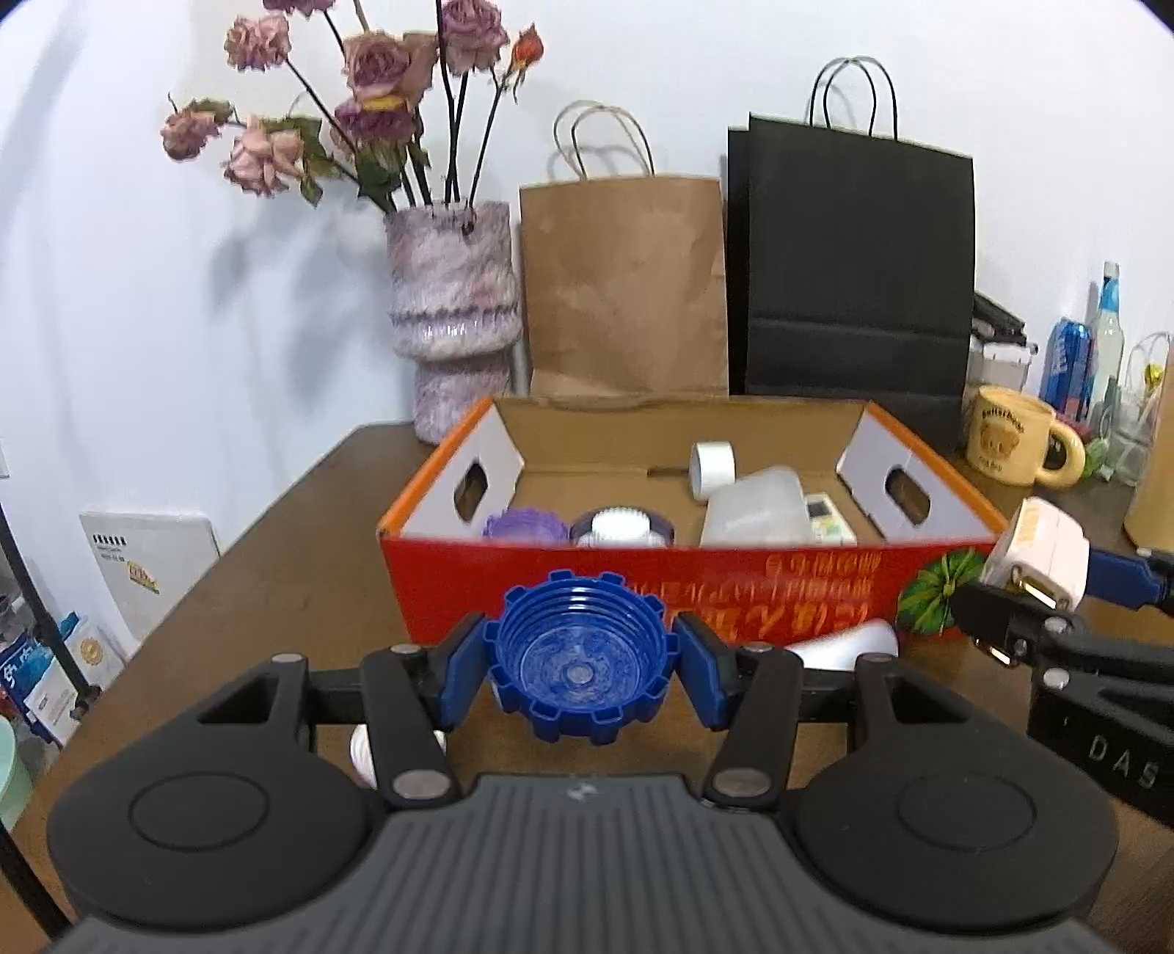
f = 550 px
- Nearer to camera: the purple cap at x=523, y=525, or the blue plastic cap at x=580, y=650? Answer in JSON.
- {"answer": "blue plastic cap"}
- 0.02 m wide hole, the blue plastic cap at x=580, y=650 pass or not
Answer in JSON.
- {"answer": false}
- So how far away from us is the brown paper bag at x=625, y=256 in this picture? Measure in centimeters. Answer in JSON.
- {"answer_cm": 50.7}
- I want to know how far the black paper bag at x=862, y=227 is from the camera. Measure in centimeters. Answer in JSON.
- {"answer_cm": 43.1}
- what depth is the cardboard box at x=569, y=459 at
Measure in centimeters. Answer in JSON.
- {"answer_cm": 47.2}
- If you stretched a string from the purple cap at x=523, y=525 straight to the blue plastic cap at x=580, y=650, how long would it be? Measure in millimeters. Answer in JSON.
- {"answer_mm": 214}
